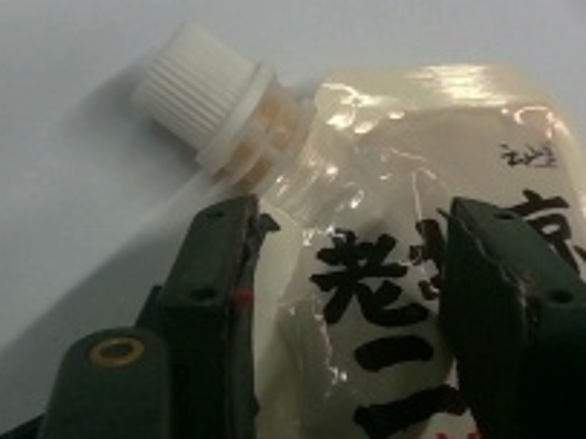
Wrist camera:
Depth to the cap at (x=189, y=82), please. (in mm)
105 mm
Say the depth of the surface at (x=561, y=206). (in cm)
11.8 cm
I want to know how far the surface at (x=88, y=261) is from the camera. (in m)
0.104 m
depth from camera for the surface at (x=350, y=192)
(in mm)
112 mm
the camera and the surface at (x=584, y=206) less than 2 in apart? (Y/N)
N
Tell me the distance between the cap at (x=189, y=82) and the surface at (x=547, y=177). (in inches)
2.8 in
